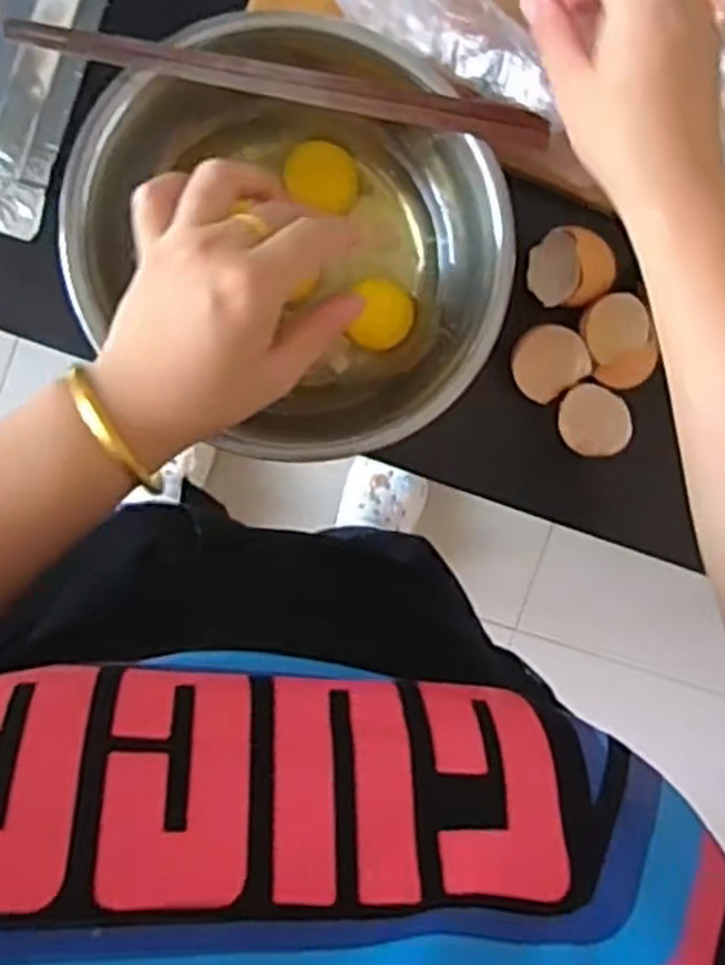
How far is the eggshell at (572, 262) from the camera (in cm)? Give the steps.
Edges: (526, 268), (617, 268)
Physical span ≈ 5.1 cm
Span in pixels = 617 - 526 = 91 px
Focal length ≈ 880 px
Distance from the camera = focal length * physical span / span in pixels = 880 * 5.1 / 91 = 49.3 cm
